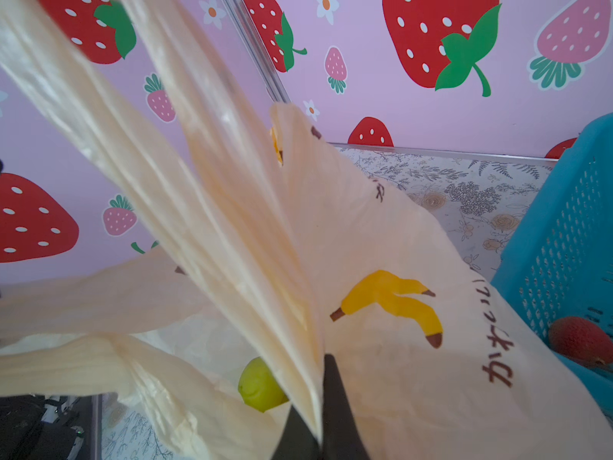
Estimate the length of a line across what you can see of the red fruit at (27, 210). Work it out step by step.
True span ≈ 16.2 cm
Edge pixels: (20, 176), (37, 258)
Span in pixels = √((37 - 20)² + (258 - 176)²) = 84 px
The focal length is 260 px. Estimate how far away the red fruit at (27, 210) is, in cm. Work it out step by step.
Depth = focal length × true span / span in pixels = 260 × 16.2 / 84 = 50.1 cm
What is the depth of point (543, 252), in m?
0.215
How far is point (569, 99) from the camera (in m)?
0.344
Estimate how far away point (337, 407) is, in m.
0.068
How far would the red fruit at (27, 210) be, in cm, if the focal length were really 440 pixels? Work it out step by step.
Depth = focal length × true span / span in pixels = 440 × 16.2 / 84 = 84.9 cm
